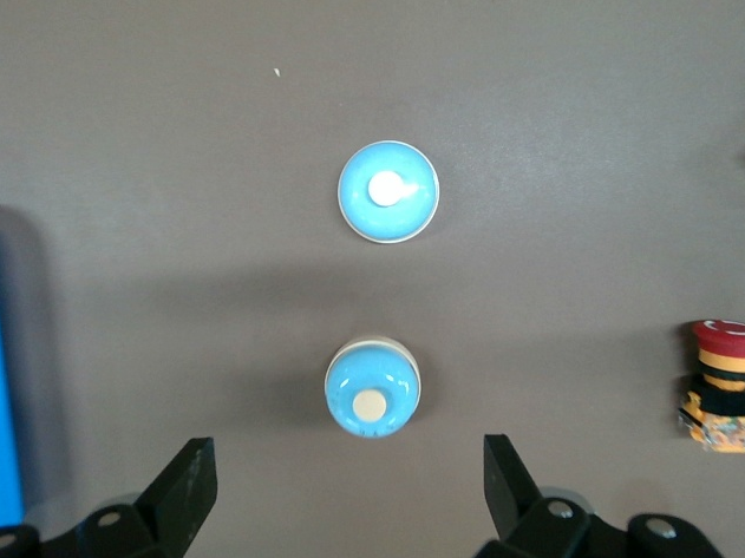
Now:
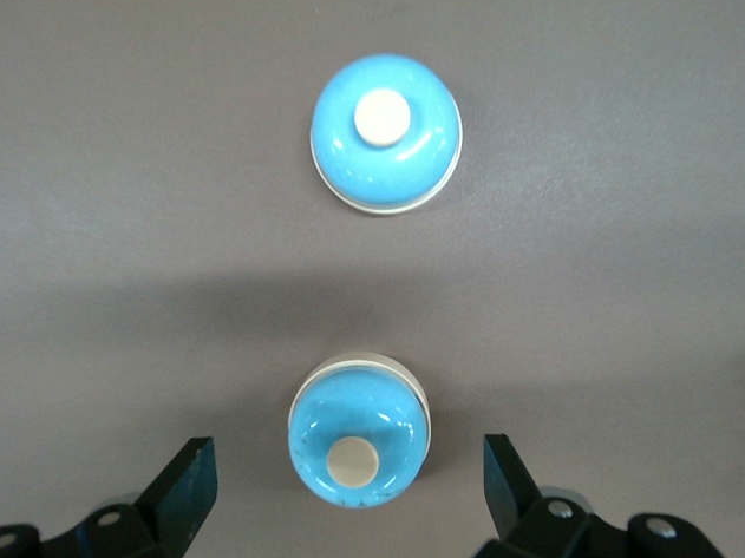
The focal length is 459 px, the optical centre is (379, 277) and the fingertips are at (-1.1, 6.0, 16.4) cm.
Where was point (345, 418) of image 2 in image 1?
[364, 379]
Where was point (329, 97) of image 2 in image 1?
[352, 172]
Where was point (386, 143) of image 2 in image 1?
[388, 204]
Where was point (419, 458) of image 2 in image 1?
[413, 404]
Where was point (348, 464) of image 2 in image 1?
[367, 406]
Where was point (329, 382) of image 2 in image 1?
[353, 356]
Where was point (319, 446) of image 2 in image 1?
[347, 396]
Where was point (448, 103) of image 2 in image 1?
[428, 175]
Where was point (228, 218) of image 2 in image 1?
[280, 243]
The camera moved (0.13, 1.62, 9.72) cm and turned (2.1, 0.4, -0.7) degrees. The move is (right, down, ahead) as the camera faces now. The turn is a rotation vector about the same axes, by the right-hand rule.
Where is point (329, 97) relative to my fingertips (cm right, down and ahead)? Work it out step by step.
Match in image 1: (352, 172)
Lens distortion: small
With the camera's turn undone = (352, 172) rotated by (-2.1, -0.4, 0.7) degrees = (350, 189)
Parallax in y = 189 - 97 = 92 px
Pixels from centre = 189 - 277 = -88 px
Depth = (focal length * move down - pixels from centre * move ahead) / parallax = (459 * 1.62 - (-88) * 9.72) / 92 = (743.58 - (-855.36)) / 92 = 1598.94 / 92 = 17.4 cm
Right of the camera = (x - centre x) * depth / focal length = (329 - 379) * 17.4 / 459 = -1.9 cm
Down from the camera = (y - centre y) * depth / focal length = (97 - 277) * 17.4 / 459 = -6.8 cm
From the fingertips = (right, down, depth) - fingertips = (-1.9, -6.8, 17.4) - (-1.1, 6.0, 16.4) = (-0.8, -12.8, 1.0) cm
Would closing now pinch that exact spot? no
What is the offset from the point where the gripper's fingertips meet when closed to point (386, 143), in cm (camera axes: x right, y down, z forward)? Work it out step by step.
Match in image 1: (388, 204)
Lens distortion: small
With the camera's turn undone = (388, 204) rotated by (-2.1, -0.4, 0.7) degrees = (386, 221)
Parallax in y = 221 - 143 = 78 px
Pixels from centre = 221 - 277 = -56 px
Depth = (focal length * move down - pixels from centre * move ahead) / parallax = (459 * 1.62 - (-56) * 9.72) / 78 = (743.58 - (-544.32)) / 78 = 1287.9 / 78 = 16.5 cm
Right of the camera = (x - centre x) * depth / focal length = (386 - 379) * 16.5 / 459 = 0.3 cm
Down from the camera = (y - centre y) * depth / focal length = (143 - 277) * 16.5 / 459 = -4.8 cm
From the fingertips = (right, down, depth) - fingertips = (0.3, -4.8, 16.5) - (-1.1, 6.0, 16.4) = (1.4, -10.8, 0.1) cm
Would closing now pinch that exact spot? no
